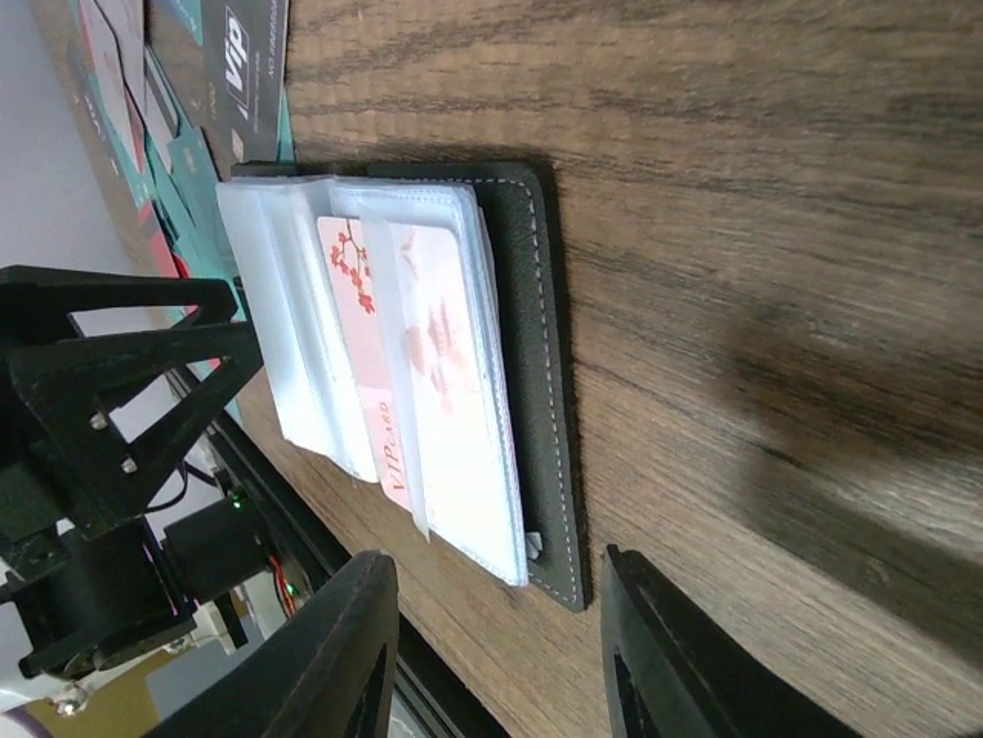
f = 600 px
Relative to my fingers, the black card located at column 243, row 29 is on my left.
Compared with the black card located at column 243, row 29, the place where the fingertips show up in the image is lower.
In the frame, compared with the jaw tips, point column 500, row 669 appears lower.
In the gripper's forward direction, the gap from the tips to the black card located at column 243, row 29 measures 12.4 centimeters.
